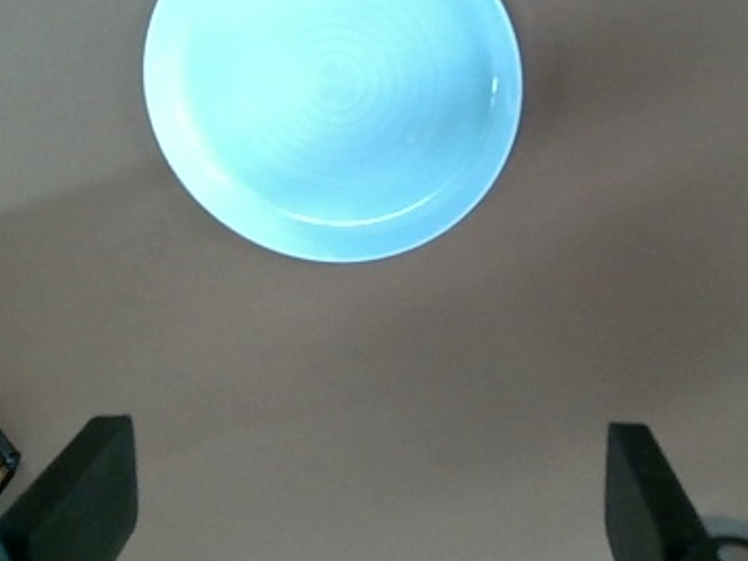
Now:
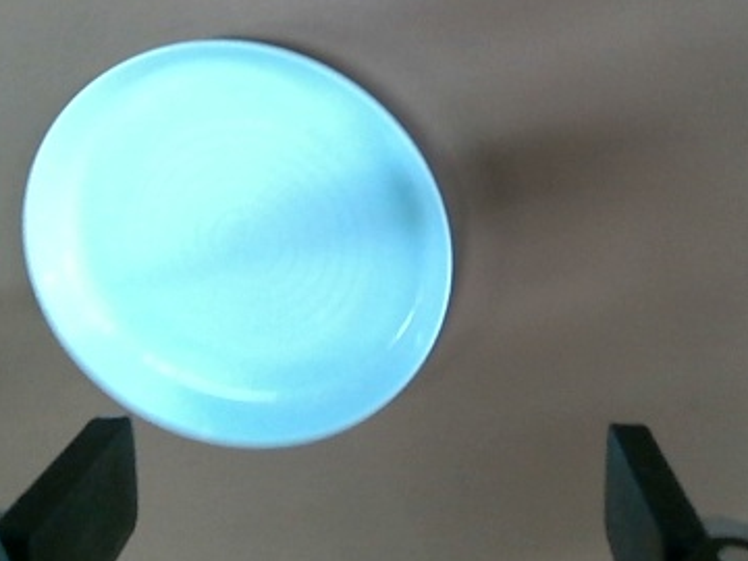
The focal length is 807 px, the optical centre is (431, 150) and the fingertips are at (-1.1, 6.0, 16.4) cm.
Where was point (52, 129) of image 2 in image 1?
[160, 1]
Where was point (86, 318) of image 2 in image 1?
[210, 173]
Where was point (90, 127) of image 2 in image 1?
out of view
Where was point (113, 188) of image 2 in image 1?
[218, 49]
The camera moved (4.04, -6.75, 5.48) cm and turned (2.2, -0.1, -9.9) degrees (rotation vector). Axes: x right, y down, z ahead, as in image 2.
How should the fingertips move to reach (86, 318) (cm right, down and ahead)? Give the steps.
Match in image 1: (210, 173)
Lens distortion: small
With the camera's turn undone = (210, 173) rotated by (-2.2, 0.1, 9.9) degrees = (208, 166)
Disparity in y = 166 - 318 = -152 px
Pixels from centre = 166 - 150 = 16 px
Depth = (focal length * move down - pixels from centre * move ahead) / disparity = (807 * (-6.75) - 16 * 5.48) / (-152) = (-5447.25 - 87.68) / (-152) = -5534.93 / (-152) = 36.4 cm
Right of the camera ~ -15.7 cm
Down from the camera ~ 7.7 cm
Offset = (right, down, depth) - fingertips = (-15.7, 7.7, 36.4) - (-1.1, 6.0, 16.4) = (-14.6, 1.7, 20.0) cm
Between the fingers? no
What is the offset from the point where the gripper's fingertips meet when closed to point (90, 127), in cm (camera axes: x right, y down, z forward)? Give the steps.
Match in image 1: out of view, so can't triangulate
Estimated depth ~ 34.2 cm
Right of the camera = (x - centre x) * depth / focal length = (90 - 431) * 34.2 / 807 = -14.5 cm
Down from the camera = (y - centre y) * depth / focal length = (127 - 150) * 34.2 / 807 = -1.0 cm
Offset = (right, down, depth) - fingertips = (-14.5, -1.0, 34.2) - (-1.1, 6.0, 16.4) = (-13.4, -7.0, 17.8) cm
Between the fingers? no
